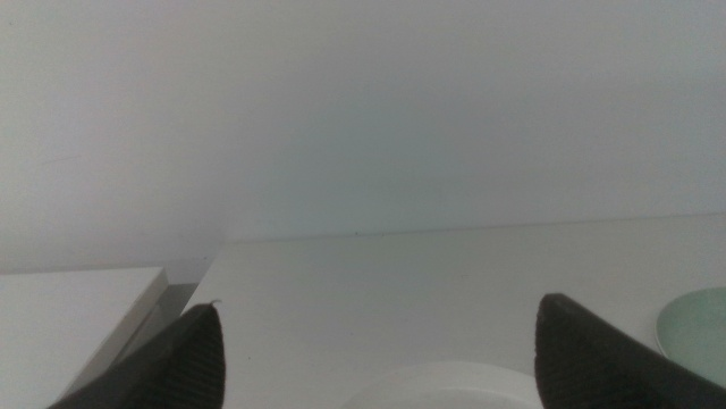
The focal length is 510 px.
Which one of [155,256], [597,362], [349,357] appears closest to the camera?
[597,362]

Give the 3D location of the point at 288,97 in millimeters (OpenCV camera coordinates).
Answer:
(-87, -127, 605)

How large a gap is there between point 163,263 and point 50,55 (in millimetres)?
285

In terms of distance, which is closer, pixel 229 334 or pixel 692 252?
pixel 229 334

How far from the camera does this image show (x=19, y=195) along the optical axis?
0.658 meters

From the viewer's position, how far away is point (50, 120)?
0.620m

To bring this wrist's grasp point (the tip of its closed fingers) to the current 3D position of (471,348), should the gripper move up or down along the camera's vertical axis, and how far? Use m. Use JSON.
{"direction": "down", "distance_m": 0.090}

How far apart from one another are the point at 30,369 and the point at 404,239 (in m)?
0.411

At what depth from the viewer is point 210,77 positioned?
59.9 cm

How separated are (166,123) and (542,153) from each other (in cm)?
45.6

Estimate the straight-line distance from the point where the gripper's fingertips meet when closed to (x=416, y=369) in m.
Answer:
0.287

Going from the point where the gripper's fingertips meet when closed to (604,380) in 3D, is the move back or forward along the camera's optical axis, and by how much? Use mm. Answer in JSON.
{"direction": "back", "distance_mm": 30}

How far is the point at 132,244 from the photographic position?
0.684 meters

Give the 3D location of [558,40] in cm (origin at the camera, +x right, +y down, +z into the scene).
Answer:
(21.9, -18.3, 57.6)

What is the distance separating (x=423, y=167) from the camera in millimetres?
636

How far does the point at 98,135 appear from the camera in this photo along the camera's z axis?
627 mm

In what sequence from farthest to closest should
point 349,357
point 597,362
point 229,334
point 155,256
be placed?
point 155,256
point 229,334
point 349,357
point 597,362

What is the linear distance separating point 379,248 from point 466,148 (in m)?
0.162

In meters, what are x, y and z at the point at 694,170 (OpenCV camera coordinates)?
(0.405, -0.041, 0.629)

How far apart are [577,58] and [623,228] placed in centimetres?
21.3

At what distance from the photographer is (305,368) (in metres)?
0.429

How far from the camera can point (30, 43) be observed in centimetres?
58.6

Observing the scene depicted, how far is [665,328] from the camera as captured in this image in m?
0.430

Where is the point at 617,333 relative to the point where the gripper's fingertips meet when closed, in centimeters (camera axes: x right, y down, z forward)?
(4.4, -0.7, -2.2)

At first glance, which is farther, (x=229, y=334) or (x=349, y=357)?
(x=229, y=334)

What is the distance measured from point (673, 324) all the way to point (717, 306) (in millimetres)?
54

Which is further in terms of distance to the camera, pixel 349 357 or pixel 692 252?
pixel 692 252
